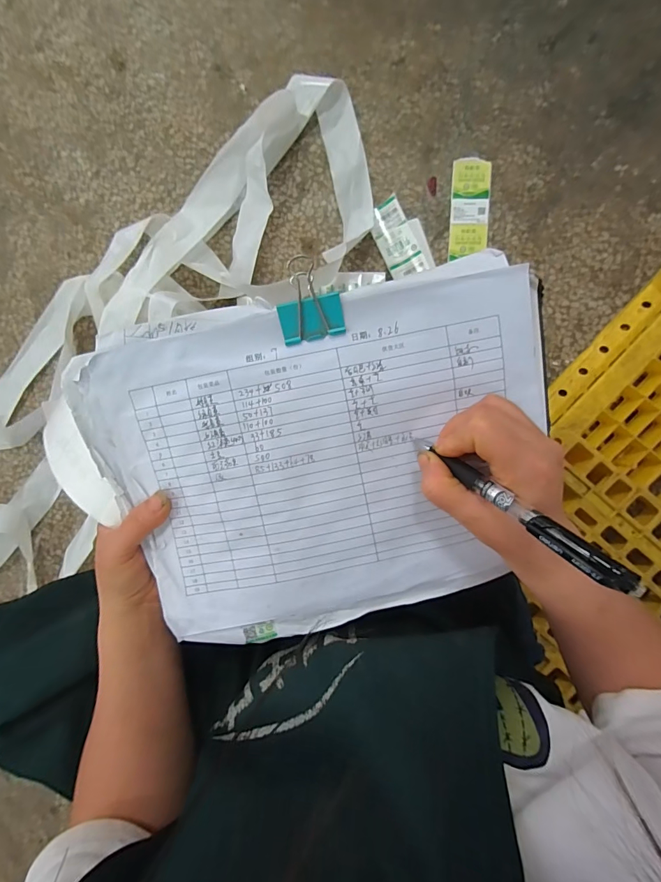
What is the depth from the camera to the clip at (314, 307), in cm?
25.1
